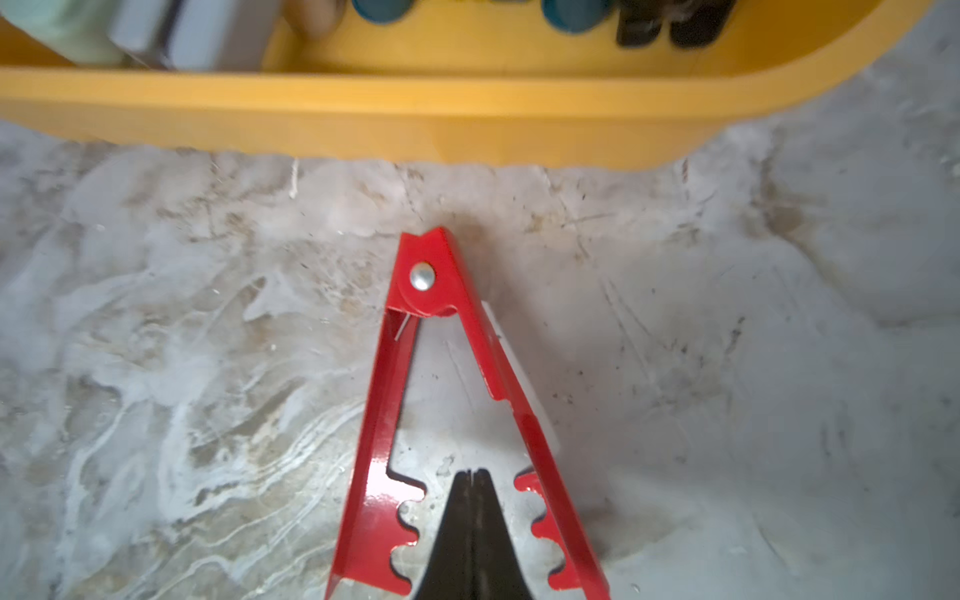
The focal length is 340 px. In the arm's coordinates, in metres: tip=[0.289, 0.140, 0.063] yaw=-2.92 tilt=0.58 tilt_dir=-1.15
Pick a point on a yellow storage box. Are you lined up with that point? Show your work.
Yellow storage box: pixel (465, 84)
Going straight down, the gripper lands at: (490, 435)
Error right in the picture ~ 0.000 m
Error up in the picture ~ 0.096 m
Picture right, in the arm's axes = (cos(yaw), sin(yaw)) = (cos(-2.92), sin(-2.92)) = (-0.976, -0.220)
Picture up, in the arm's axes = (-sin(yaw), cos(yaw)) = (0.220, -0.976)
Move = error right * picture right + error up * picture up = 0.000 * (-0.976, -0.220) + 0.096 * (0.220, -0.976) = (0.021, -0.094) m
Target = tip + move = (0.289, 0.140) + (0.021, -0.094) = (0.310, 0.046) m
Length of the move = sqrt(0.021**2 + (-0.094)**2) = 0.096 m
Lined up (within 0.02 m)? 0.096 >= 0.02, so no
